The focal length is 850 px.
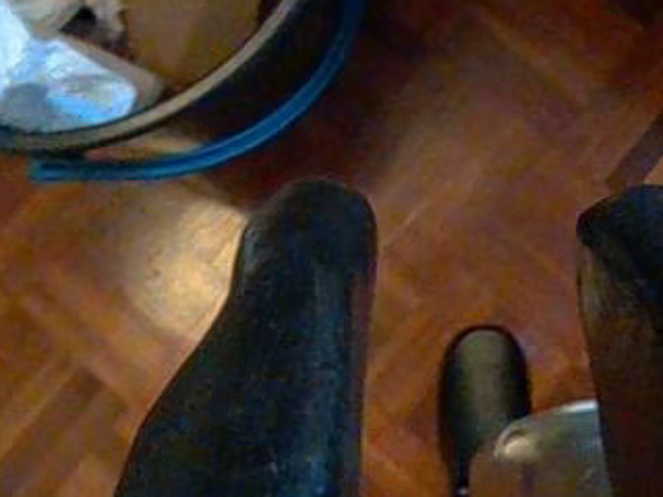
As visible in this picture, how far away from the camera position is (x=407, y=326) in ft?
2.11

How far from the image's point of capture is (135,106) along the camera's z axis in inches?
17.44

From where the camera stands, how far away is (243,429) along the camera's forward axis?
6.2 centimetres

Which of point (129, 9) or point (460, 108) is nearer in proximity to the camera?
point (129, 9)

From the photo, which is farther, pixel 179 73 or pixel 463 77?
pixel 463 77

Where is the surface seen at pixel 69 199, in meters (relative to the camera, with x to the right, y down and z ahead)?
(-0.203, -0.039, 0.669)

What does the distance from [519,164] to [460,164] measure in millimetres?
45

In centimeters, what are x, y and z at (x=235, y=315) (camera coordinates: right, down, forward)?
(-0.8, 0.6, 7.2)

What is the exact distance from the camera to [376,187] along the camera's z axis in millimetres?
648

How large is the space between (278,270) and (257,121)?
38.0 cm

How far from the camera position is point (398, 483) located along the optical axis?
641 mm

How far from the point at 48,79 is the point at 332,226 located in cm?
38.5

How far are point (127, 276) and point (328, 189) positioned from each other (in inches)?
23.14

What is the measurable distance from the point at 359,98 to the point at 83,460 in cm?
34.8

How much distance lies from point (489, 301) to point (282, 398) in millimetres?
588

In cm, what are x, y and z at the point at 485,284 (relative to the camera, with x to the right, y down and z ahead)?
(12.0, 2.8, 63.8)

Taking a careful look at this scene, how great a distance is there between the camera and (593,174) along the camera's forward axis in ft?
2.07

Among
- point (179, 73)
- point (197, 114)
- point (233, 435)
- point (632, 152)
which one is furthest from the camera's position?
point (632, 152)

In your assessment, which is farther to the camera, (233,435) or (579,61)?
(579,61)

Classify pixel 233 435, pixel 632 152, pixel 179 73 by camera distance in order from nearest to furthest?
pixel 233 435, pixel 179 73, pixel 632 152

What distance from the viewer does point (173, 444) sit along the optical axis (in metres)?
0.06

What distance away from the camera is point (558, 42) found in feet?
2.08

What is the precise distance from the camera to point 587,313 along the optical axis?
3.98 inches
